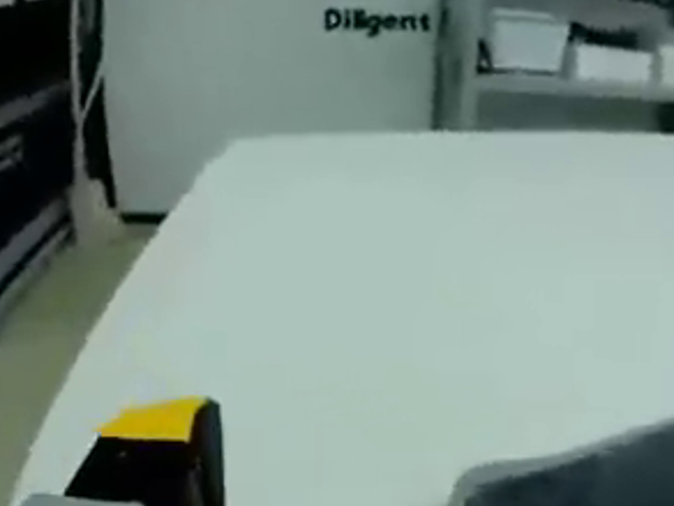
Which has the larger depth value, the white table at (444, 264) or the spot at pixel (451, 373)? the white table at (444, 264)
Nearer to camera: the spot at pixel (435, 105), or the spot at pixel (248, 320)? the spot at pixel (248, 320)
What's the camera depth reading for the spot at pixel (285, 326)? 0.321 m
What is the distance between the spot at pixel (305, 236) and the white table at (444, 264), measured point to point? 0.129 m
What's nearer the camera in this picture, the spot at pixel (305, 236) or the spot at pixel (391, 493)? the spot at pixel (391, 493)
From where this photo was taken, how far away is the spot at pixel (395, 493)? 0.199 m
